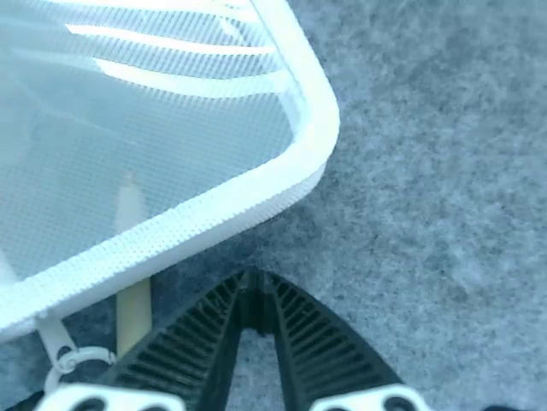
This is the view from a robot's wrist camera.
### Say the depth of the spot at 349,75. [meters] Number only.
0.149

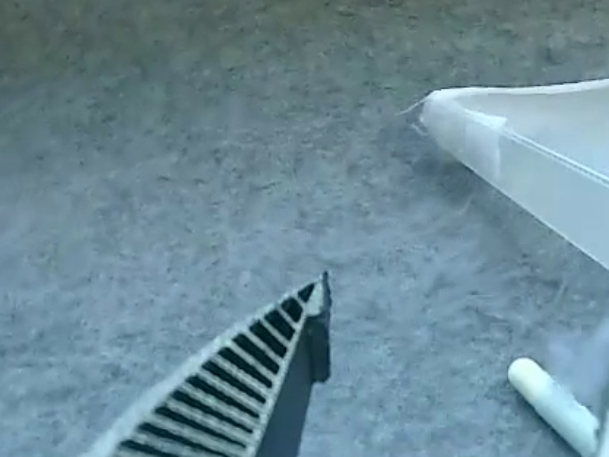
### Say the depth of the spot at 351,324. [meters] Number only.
0.260

